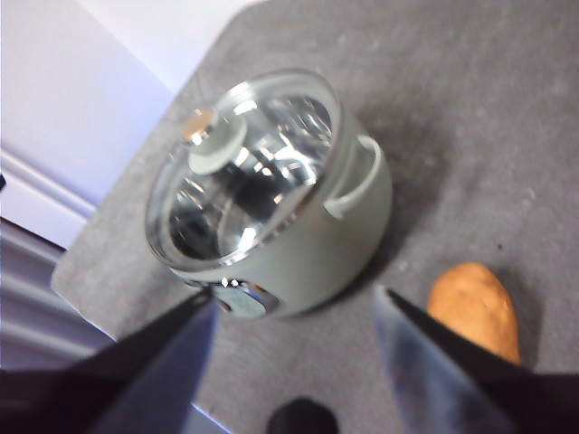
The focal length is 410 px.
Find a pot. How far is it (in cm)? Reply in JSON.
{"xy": [281, 218], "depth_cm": 32.8}
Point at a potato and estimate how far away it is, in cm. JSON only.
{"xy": [475, 308], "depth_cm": 29.3}
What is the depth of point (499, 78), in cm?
45.5
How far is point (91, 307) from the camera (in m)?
0.669
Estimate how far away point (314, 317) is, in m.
0.427
